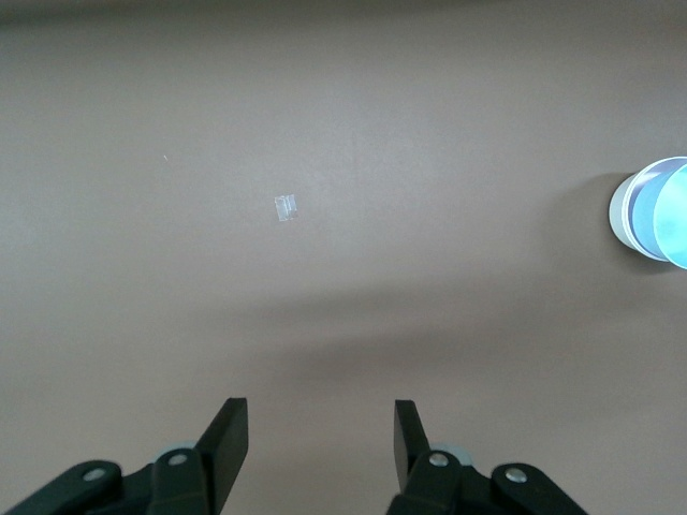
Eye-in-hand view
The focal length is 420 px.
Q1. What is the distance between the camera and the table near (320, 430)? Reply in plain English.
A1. The table near (320, 430) has a depth from the camera of 53.8 centimeters.

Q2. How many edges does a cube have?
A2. 12 edges

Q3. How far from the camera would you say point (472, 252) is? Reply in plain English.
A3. The z-distance from the camera to point (472, 252) is 52.1 centimeters.

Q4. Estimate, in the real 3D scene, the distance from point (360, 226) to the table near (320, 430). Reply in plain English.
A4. The actual distance between point (360, 226) and the table near (320, 430) is close to 26.8 centimeters.

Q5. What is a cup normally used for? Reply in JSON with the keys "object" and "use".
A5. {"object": "cup", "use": "holding drinks"}

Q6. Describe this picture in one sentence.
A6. Two black gripper fingers reach in from the bottom edge over a plain greyish surface with a small clear scrap on it and white and blue cups at the right edge.

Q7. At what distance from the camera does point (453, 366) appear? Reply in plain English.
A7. The camera is separated from point (453, 366) by 53.1 centimeters.

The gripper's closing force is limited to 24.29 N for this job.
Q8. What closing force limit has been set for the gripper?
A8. 24.29 N

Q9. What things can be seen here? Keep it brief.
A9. gripper fingers, clear scrap, white and blue cups, plain surface

